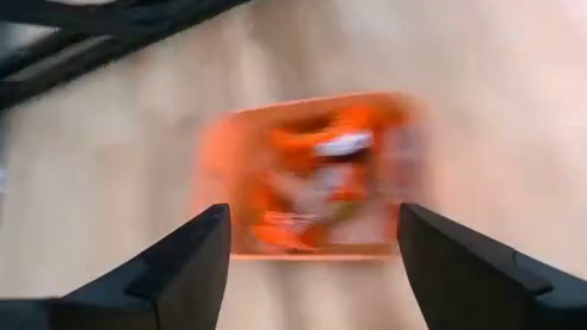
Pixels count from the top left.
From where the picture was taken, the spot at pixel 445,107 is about 11.4 in away.
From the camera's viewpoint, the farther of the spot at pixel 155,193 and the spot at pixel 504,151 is the spot at pixel 155,193.
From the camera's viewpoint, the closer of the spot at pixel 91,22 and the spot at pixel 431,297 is the spot at pixel 431,297.
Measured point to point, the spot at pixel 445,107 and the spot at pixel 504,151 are 2.0 in apart.
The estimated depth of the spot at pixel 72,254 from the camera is 14.4 in.
